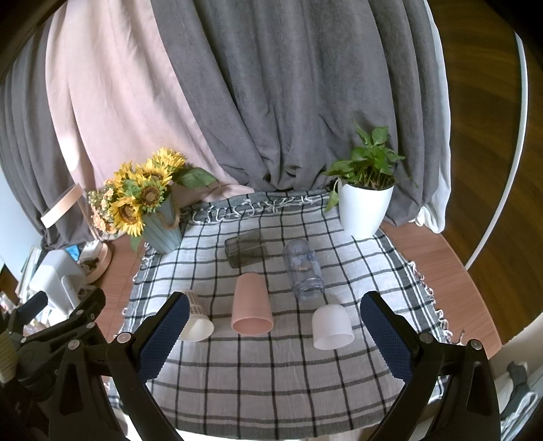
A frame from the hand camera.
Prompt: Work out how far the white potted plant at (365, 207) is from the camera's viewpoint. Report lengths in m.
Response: I'd estimate 0.443 metres.

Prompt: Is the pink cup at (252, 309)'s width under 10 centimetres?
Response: Yes.

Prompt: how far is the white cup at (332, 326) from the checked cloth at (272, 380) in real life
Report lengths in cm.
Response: Best guess: 14.1 centimetres.

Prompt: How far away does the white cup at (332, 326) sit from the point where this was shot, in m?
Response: The white cup at (332, 326) sits about 0.299 metres away.

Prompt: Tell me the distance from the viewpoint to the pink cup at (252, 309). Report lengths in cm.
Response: The depth is 33.4 centimetres.

